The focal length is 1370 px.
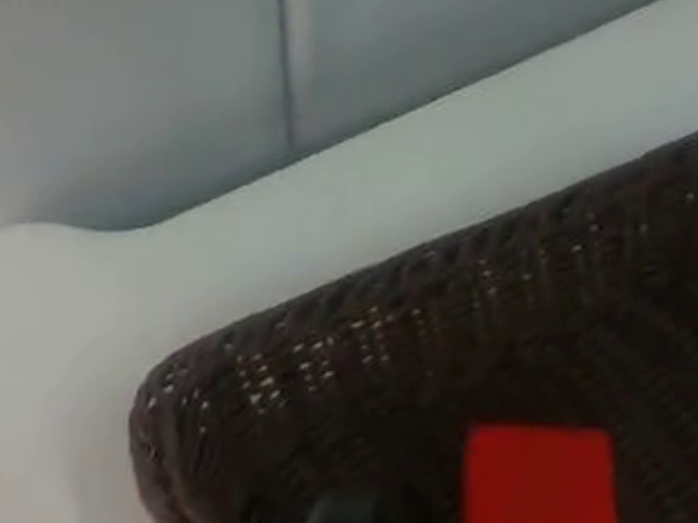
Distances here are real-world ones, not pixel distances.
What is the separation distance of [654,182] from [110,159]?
0.230m

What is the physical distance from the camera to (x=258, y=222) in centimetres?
59.6

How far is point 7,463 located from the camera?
1.779 feet

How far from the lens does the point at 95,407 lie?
0.553m

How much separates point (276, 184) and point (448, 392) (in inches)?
5.09

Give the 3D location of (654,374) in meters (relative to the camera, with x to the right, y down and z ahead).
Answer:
(0.122, 0.045, 0.543)

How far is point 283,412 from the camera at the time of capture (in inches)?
20.28

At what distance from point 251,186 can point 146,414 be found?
0.519 feet

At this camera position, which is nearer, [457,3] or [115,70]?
[115,70]

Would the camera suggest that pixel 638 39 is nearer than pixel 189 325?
No

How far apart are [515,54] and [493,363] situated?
0.210 m

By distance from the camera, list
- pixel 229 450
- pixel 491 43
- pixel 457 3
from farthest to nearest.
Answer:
pixel 491 43 > pixel 457 3 > pixel 229 450

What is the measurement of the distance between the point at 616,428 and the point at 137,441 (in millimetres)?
185

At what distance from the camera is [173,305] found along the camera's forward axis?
22.65 inches

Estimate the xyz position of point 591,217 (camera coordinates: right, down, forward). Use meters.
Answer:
(0.093, -0.017, 0.522)

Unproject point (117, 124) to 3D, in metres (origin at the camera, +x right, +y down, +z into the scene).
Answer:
(-0.096, -0.057, 0.574)

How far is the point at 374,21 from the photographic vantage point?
60.7 centimetres

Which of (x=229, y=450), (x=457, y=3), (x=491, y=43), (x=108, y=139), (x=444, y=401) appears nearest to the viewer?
(x=229, y=450)

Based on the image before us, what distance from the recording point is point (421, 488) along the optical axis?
52.0 cm

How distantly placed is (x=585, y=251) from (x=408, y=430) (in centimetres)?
9.8

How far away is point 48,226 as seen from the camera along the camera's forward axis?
59.4 centimetres

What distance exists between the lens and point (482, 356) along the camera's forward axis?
541mm

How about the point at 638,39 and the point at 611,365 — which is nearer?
the point at 611,365
